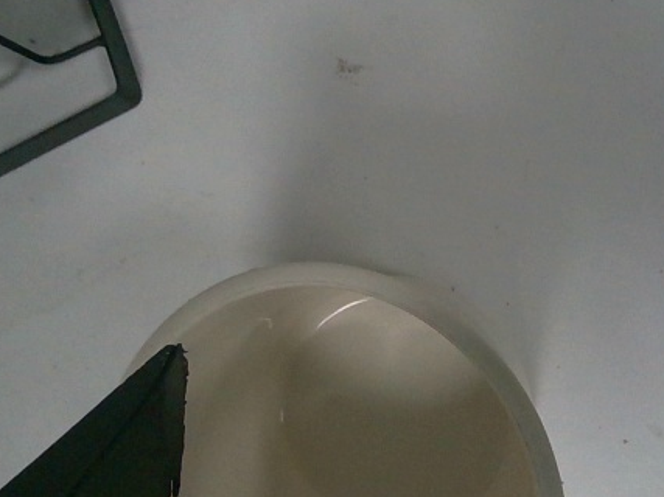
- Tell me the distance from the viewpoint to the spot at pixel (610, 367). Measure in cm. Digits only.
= 18.5
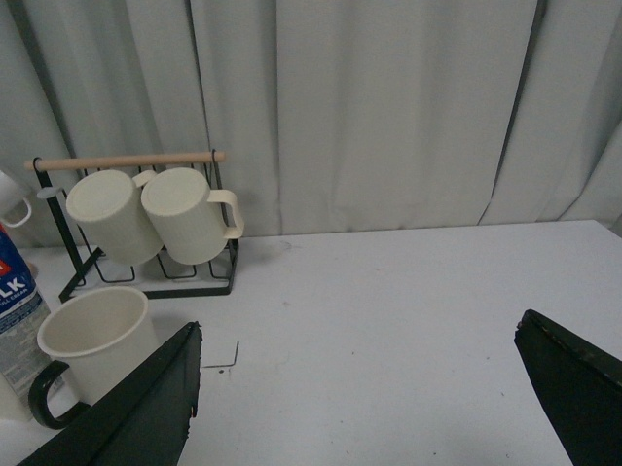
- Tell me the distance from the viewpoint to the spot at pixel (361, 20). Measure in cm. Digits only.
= 45.9
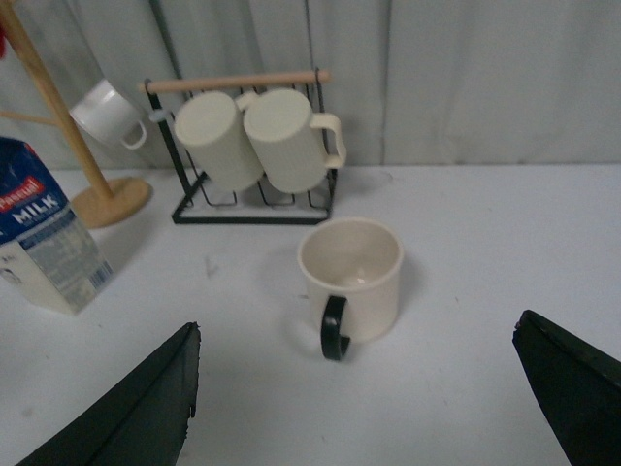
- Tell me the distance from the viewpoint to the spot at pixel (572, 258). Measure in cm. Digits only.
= 41.9
